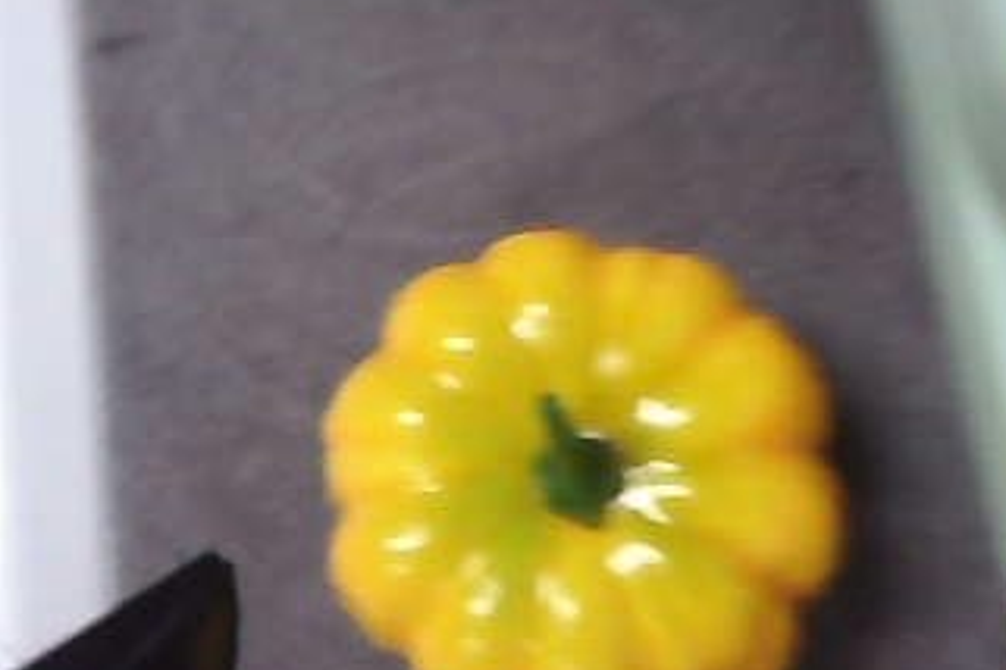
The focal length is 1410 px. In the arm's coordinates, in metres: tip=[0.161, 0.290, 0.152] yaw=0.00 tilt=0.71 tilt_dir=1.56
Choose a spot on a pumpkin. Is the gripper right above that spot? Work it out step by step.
Pumpkin: pixel (584, 493)
Going straight down, the gripper lands at: (620, 658)
Gap right in the image ≈ -0.005 m
Gap up in the image ≈ 0.023 m
Image right, in the arm's axes = (cos(yaw), sin(yaw)) = (cos(0.00), sin(0.00)) = (1.000, 0.000)
Image up, in the arm's axes = (-sin(yaw), cos(yaw)) = (0.000, 1.000)
Move = gap right * image right + gap up * image up = -0.005 * (1.000, 0.000) + 0.023 * (0.000, 1.000) = (-0.005, 0.023) m
Target = tip + move = (0.161, 0.290) + (-0.005, 0.023) = (0.156, 0.313) m
Length of the move = sqrt((-0.005)^2 + 0.023^2) = 0.024 m
Lined up (within 0.02 m)? 0.024 >= 0.02, so no
